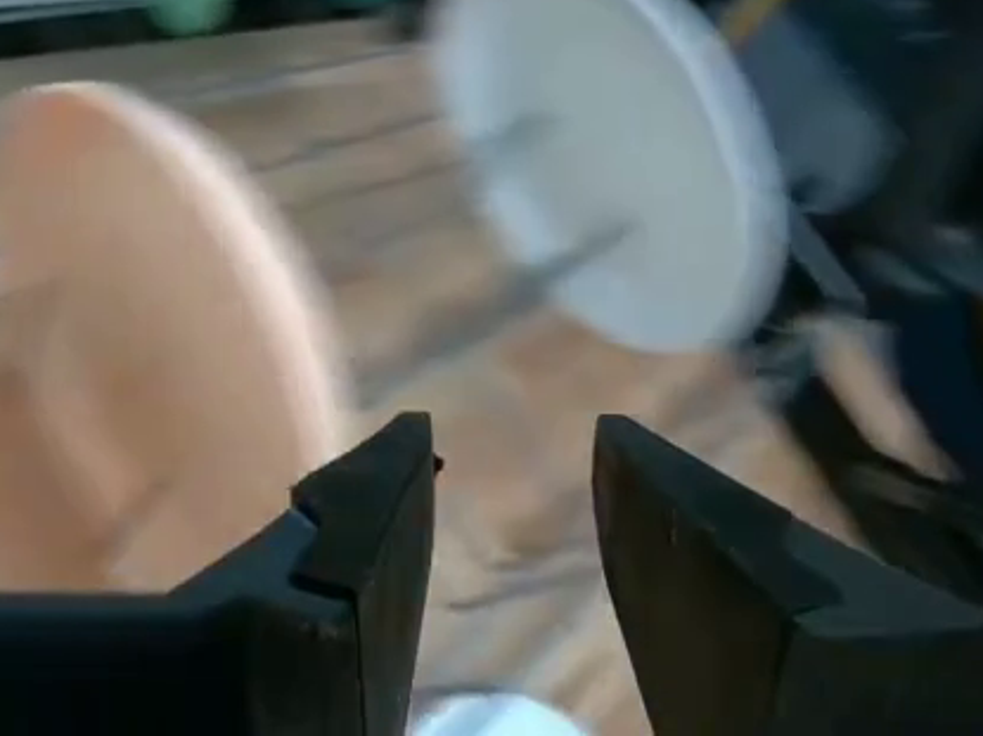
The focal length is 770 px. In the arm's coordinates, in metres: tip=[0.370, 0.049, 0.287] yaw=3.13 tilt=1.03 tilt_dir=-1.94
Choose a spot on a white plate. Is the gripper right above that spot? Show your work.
White plate: pixel (588, 74)
Spot straight below the gripper: (96, 695)
Gap right in the picture ≈ 0.138 m
Gap up in the picture ≈ 0.267 m
Picture right, in the arm's axes = (cos(yaw), sin(yaw)) = (cos(3.13), sin(3.13)) = (-1.000, 0.012)
Picture up, in the arm's axes = (-sin(yaw), cos(yaw)) = (-0.012, -1.000)
Move = gap right · picture right + gap up · picture up = 0.138 · (-1.000, 0.012) + 0.267 · (-0.012, -1.000) = (-0.141, -0.265) m
Target = tip + move = (0.370, 0.049) + (-0.141, -0.265) = (0.229, -0.216) m
Distance to move = √((-0.141)² + (-0.265)²) = 0.300 m
Lined up (within 0.02 m)? 0.300 ≥ 0.02, so no
